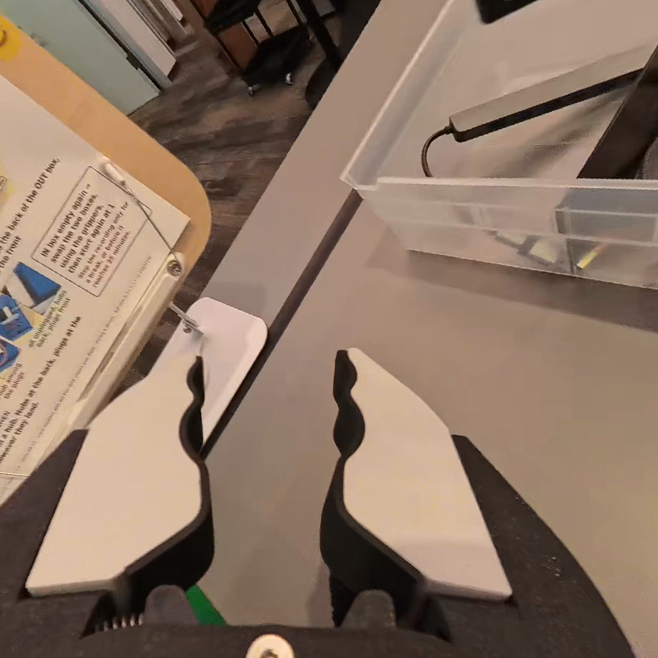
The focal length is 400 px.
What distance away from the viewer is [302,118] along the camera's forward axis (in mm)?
2100

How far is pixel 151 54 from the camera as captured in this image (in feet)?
11.54

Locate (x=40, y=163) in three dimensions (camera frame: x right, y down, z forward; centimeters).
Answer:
(-20.8, -11.8, 28.0)

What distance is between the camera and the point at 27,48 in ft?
0.91

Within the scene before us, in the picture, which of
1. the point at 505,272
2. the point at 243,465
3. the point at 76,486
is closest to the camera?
the point at 76,486

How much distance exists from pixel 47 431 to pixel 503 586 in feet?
1.11

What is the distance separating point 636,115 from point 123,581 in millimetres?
345

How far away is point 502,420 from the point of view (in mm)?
277

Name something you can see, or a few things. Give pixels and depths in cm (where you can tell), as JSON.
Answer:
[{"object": "clear bin", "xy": [469, 210]}, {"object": "slim grey hub", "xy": [546, 104], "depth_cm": 34.9}, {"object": "bare worktop", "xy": [520, 421], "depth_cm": 27.1}]

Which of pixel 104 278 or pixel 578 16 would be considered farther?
pixel 578 16

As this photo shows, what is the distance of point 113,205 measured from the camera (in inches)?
11.97

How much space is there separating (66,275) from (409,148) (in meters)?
0.29

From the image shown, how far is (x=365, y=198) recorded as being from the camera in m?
0.32

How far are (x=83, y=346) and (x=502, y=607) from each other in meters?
0.33

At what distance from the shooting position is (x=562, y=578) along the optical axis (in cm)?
6.4

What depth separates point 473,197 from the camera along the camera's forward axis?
26.4cm

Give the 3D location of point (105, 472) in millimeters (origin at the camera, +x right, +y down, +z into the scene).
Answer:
(-45, 29, 72)
